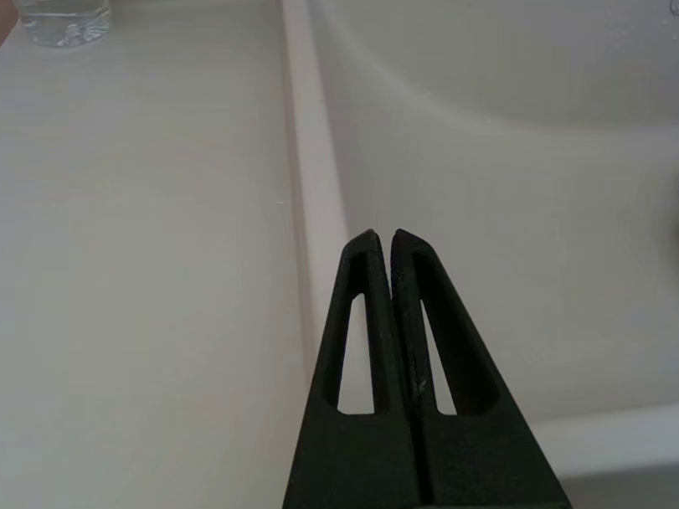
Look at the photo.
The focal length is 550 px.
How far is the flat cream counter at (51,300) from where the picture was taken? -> 26.3 cm
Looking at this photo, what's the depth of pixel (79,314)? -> 25.7 cm
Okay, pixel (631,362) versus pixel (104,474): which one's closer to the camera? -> Pixel (104,474)
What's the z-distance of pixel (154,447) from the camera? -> 21.2 cm
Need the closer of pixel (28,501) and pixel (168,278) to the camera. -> Pixel (28,501)
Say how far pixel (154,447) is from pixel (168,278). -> 8.8 cm
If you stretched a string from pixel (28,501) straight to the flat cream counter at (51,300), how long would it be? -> 9.9 cm
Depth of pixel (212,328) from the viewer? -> 25.0 cm
